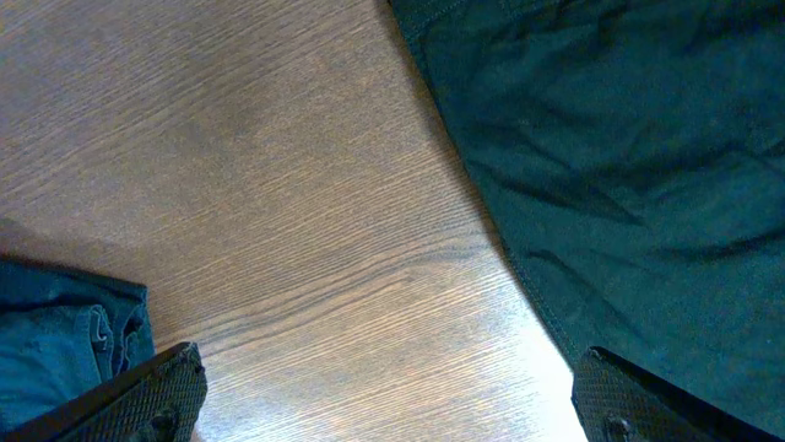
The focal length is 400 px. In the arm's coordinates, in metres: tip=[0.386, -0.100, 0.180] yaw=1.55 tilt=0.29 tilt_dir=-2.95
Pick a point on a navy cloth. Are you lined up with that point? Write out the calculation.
Navy cloth: at (75, 323)
Spot straight below the gripper: (407, 231)
Error right in the image ~ -0.240 m
Error up in the image ~ -0.068 m
Image right, in the arm's axes = (cos(yaw), sin(yaw)) = (cos(1.55), sin(1.55)) = (0.021, 1.000)
Image up, in the arm's axes = (-sin(yaw), cos(yaw)) = (-1.000, 0.021)
Move = error right * image right + error up * image up = -0.240 * (0.021, 1.000) + (-0.068) * (-1.000, 0.021) = (0.063, -0.241) m
Target = tip + move = (0.386, -0.100) + (0.063, -0.241) = (0.449, -0.341) m
Distance to move = sqrt(0.063**2 + (-0.241)**2) = 0.249 m
Lined up (within 0.02 m)? 0.249 >= 0.02, so no
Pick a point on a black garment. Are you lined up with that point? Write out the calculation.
Black garment: at (608, 98)
Spot straight below the gripper: (407, 231)
Error right in the image ~ 0.124 m
Error up in the image ~ 0.089 m
Image right, in the arm's axes = (cos(yaw), sin(yaw)) = (cos(1.55), sin(1.55)) = (0.021, 1.000)
Image up, in the arm's axes = (-sin(yaw), cos(yaw)) = (-1.000, 0.021)
Move = error right * image right + error up * image up = 0.124 * (0.021, 1.000) + 0.089 * (-1.000, 0.021) = (-0.086, 0.126) m
Target = tip + move = (0.386, -0.100) + (-0.086, 0.126) = (0.300, 0.026) m
Distance to move = sqrt((-0.086)**2 + 0.126**2) = 0.153 m
Lined up (within 0.02 m)? 0.153 >= 0.02, so no
